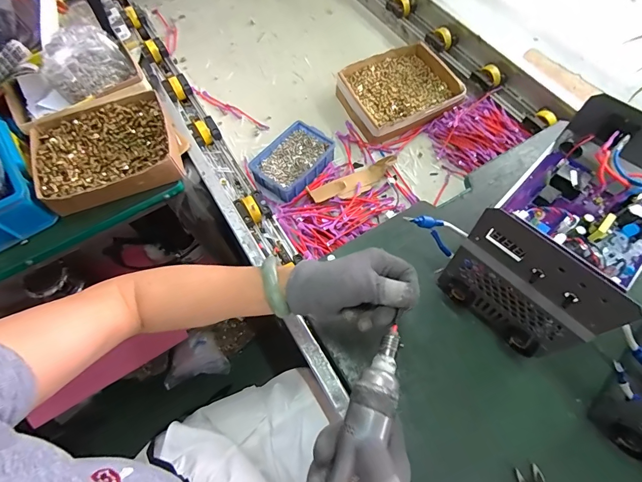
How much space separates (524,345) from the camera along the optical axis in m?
0.423

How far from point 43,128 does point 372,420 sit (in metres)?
0.679

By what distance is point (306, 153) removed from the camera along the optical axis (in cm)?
68.6

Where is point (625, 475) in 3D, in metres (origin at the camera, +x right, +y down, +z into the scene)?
(0.346, 0.267, 0.409)

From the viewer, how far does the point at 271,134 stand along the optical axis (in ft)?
2.475

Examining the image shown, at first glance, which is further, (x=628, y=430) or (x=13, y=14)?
(x=13, y=14)

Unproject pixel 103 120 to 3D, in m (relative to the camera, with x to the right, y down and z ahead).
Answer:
(-0.373, -0.207, 0.616)

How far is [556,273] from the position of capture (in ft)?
1.091

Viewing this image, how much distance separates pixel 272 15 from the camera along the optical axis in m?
0.930

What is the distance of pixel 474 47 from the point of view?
76.0 cm

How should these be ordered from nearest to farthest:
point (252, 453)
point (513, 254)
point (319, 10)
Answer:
point (513, 254), point (252, 453), point (319, 10)

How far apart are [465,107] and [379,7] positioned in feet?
1.219

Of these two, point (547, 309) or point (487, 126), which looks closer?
point (547, 309)

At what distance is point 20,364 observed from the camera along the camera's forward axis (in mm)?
260

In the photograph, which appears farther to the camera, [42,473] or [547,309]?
[547,309]

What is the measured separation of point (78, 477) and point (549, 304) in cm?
41.8

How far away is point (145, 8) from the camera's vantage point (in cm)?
95.5

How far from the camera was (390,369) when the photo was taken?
330 mm

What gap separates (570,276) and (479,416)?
0.692ft

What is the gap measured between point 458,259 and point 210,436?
406 millimetres

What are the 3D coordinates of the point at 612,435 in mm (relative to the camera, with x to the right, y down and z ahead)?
(320, 213, 395)

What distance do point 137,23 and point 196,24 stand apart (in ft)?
0.456

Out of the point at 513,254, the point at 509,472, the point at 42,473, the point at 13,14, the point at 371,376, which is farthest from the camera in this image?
the point at 13,14
